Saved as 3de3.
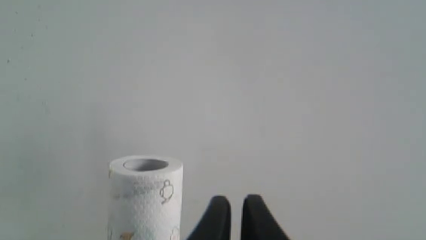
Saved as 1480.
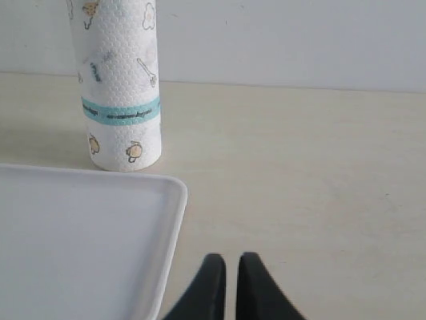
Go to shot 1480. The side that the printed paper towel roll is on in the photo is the left.
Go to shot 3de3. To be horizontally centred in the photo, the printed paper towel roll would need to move right.
